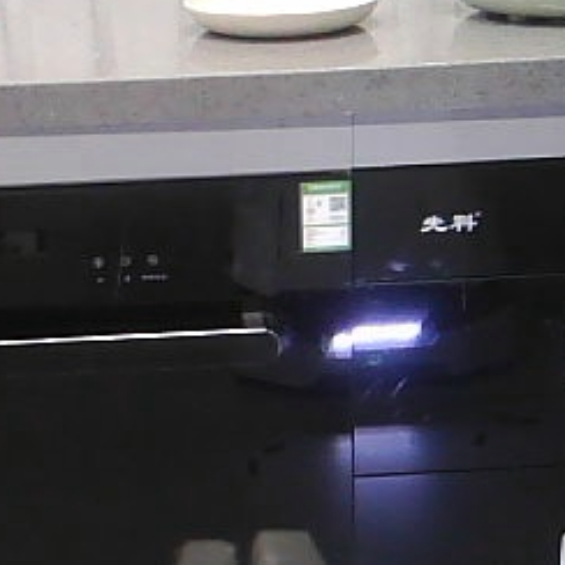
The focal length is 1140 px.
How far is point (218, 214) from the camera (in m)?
1.01
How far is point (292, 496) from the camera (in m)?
1.13
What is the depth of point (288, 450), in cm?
111.1
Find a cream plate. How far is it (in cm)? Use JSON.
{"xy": [279, 17], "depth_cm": 105.8}
